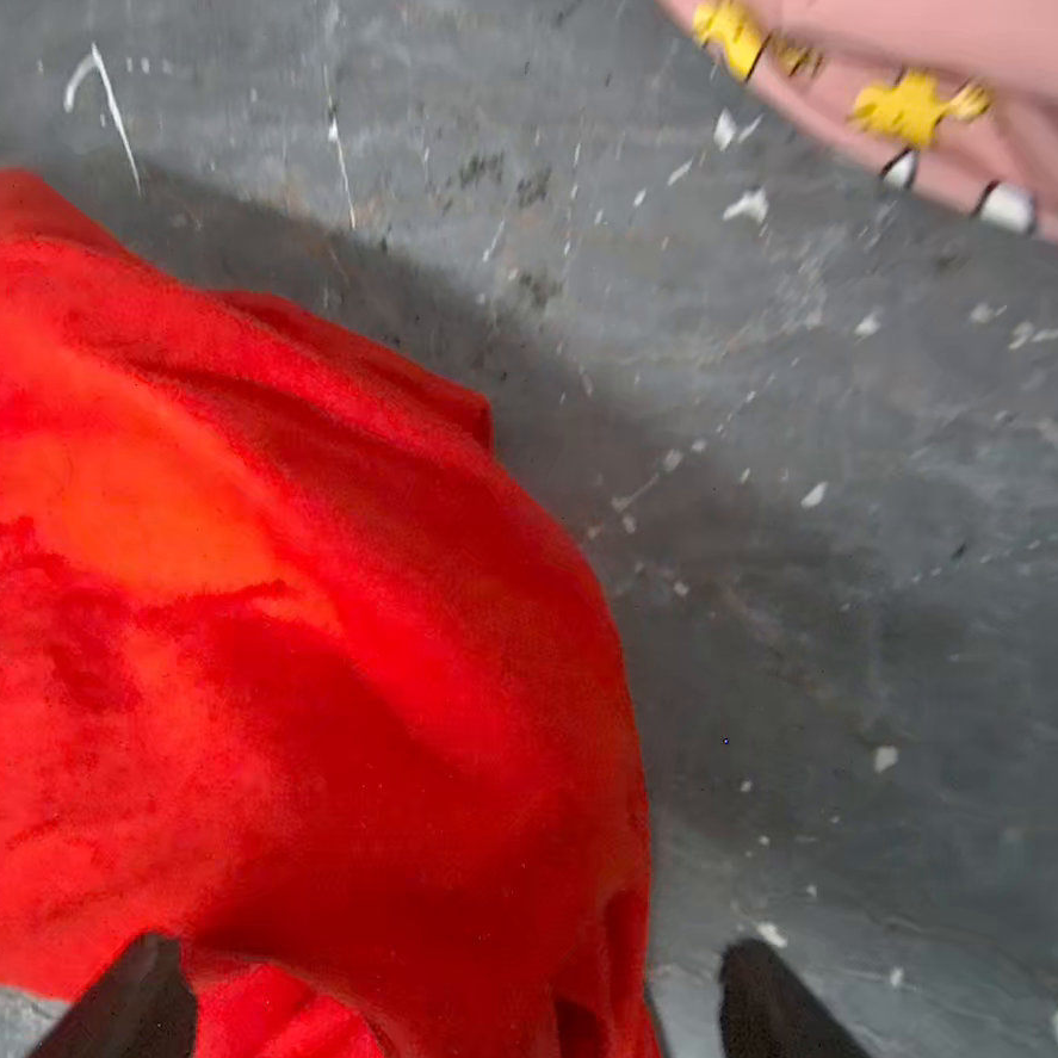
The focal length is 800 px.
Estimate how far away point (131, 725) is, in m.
0.141
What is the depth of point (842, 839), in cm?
19.0
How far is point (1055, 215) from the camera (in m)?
0.196
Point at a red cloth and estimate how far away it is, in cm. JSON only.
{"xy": [138, 596], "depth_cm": 15.7}
